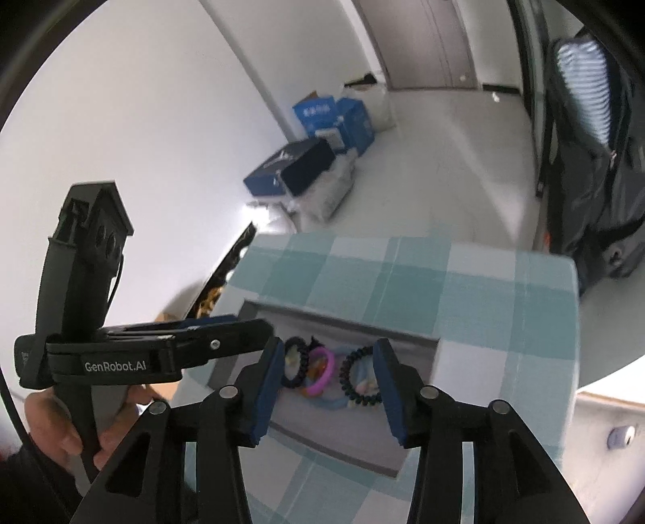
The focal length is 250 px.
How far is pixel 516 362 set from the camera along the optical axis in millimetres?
159

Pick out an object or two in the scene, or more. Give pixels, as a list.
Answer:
- black bracelet (358,382)
- pink ring (320,370)

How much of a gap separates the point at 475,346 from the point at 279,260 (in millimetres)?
264

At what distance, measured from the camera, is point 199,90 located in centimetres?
70.1

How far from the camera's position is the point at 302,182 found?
95.3 cm

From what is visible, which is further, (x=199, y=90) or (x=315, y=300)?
(x=199, y=90)

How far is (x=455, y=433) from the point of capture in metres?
0.055

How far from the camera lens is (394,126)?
131.1 centimetres

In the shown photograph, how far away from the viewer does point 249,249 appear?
1.245ft

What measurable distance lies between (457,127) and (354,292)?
1.419 meters

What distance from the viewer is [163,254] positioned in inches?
32.16

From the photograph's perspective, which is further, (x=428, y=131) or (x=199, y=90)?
(x=428, y=131)

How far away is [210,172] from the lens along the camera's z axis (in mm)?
889

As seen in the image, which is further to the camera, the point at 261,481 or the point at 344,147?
the point at 344,147

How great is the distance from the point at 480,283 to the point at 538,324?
73 millimetres

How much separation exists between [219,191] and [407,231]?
0.785 meters

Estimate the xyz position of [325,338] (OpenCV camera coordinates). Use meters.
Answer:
(-0.004, 0.057, 0.234)

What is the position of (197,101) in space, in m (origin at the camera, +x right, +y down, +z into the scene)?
(-0.542, -0.732, 0.718)
